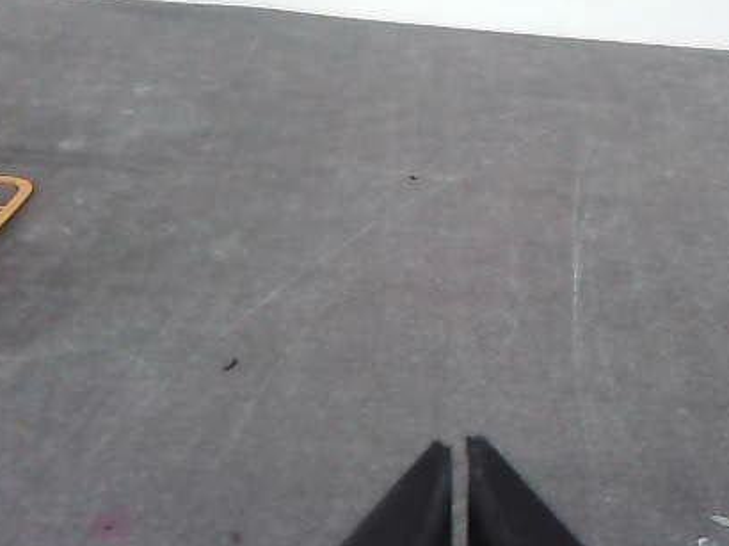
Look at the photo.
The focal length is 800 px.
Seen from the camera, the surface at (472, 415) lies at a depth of 293 mm.
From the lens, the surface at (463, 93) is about 563 mm away.
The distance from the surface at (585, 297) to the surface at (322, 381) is 132 mm.
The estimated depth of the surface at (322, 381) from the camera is 306 mm.
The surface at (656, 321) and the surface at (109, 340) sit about 227 mm from each other.
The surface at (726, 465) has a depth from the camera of 275 mm.
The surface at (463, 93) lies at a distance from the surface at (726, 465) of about 353 mm.
